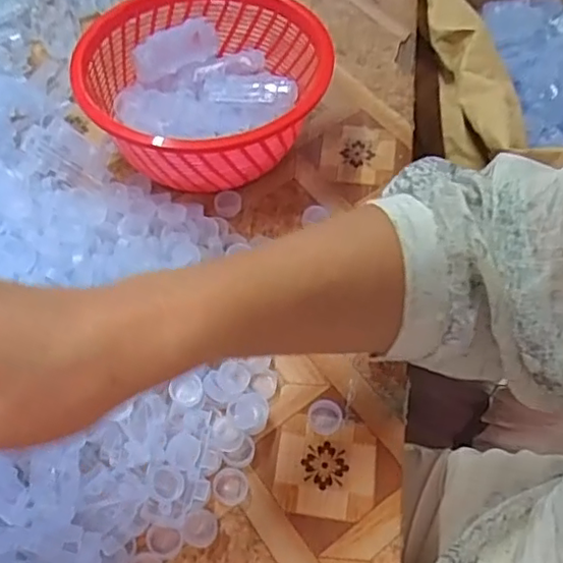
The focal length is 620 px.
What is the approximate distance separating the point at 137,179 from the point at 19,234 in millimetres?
122

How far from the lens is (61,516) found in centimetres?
30.3

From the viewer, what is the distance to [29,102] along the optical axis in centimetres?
49.2

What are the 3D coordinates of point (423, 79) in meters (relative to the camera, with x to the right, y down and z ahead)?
(0.150, -0.214, 0.717)

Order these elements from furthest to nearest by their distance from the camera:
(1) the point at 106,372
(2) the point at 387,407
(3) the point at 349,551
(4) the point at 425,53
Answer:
1. (4) the point at 425,53
2. (2) the point at 387,407
3. (3) the point at 349,551
4. (1) the point at 106,372

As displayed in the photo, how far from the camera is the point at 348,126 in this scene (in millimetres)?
537

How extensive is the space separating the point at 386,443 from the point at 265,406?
0.250 ft

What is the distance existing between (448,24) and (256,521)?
1.833 feet

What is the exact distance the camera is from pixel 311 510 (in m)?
0.350

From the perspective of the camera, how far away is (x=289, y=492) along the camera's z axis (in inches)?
13.96

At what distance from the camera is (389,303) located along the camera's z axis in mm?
302

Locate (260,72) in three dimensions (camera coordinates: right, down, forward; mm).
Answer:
(-19, -165, 517)

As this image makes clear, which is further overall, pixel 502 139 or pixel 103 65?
pixel 502 139

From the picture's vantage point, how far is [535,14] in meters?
0.793

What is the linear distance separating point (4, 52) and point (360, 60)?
1.035ft

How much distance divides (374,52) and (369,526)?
422 millimetres

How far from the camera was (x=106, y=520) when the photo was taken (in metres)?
0.320

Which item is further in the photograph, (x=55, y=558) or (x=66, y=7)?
(x=66, y=7)

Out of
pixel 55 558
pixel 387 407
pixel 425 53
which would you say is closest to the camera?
pixel 55 558

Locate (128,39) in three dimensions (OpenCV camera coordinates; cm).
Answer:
(-12.3, -19.3, 51.1)

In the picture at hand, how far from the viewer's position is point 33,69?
1.859 ft

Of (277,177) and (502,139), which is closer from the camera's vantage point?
(277,177)

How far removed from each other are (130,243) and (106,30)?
186mm
